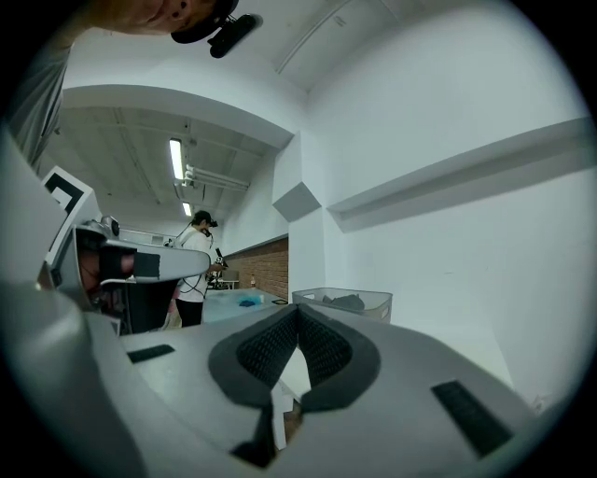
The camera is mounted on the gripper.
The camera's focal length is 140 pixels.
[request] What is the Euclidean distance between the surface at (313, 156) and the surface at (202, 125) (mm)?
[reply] approximately 2038 millimetres
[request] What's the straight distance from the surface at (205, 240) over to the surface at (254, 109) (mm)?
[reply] approximately 1186 millimetres
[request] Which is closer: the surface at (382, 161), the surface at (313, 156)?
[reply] the surface at (382, 161)
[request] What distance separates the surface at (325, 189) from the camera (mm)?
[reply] approximately 867 millimetres
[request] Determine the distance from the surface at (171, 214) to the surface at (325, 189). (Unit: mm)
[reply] approximately 5770 millimetres
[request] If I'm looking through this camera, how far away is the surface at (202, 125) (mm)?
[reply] approximately 1558 millimetres
